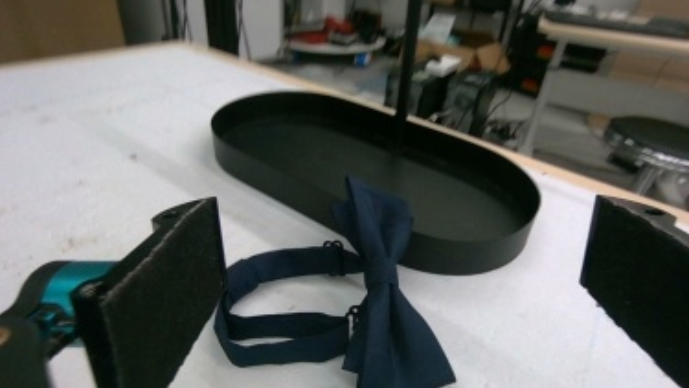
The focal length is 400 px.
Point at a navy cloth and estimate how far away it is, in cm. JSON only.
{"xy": [395, 359], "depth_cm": 18.3}
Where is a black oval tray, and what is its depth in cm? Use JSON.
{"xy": [296, 138], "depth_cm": 40.2}
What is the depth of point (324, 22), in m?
2.962
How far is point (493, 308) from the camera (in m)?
0.239
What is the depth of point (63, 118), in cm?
39.7
